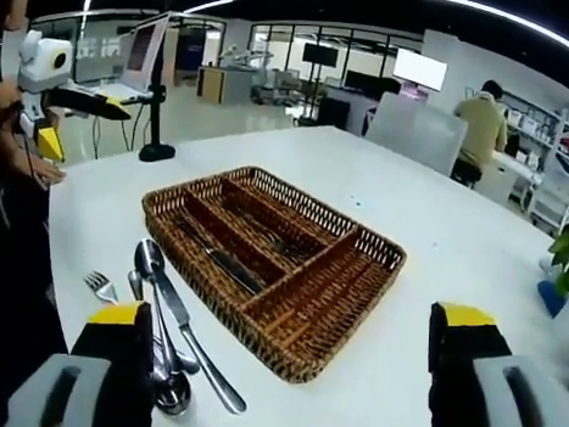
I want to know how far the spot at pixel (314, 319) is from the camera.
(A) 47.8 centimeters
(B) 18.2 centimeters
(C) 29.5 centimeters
(C) 29.5 centimeters
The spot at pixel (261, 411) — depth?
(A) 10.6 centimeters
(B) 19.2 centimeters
(B) 19.2 centimeters
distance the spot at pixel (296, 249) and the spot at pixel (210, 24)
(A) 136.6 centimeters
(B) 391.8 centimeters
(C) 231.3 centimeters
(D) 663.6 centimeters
(D) 663.6 centimeters
